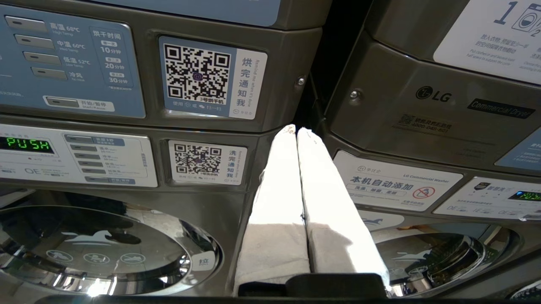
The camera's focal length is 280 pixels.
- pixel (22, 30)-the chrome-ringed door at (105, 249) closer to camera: Pixel (22, 30)
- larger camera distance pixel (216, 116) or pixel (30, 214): Pixel (30, 214)
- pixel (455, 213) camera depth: 48 cm
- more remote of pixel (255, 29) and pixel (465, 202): Pixel (465, 202)
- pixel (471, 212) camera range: 47 cm
